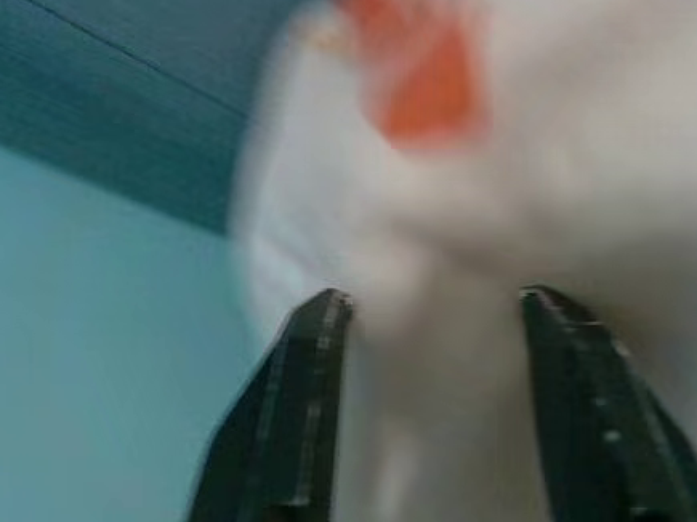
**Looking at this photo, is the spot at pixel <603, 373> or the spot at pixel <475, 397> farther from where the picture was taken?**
the spot at pixel <475, 397>

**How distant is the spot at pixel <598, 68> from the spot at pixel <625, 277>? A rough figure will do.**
31 millimeters

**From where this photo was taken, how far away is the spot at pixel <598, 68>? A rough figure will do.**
91 millimeters

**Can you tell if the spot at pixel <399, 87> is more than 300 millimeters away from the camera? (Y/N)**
N

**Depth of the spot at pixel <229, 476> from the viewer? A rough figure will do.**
76 millimeters

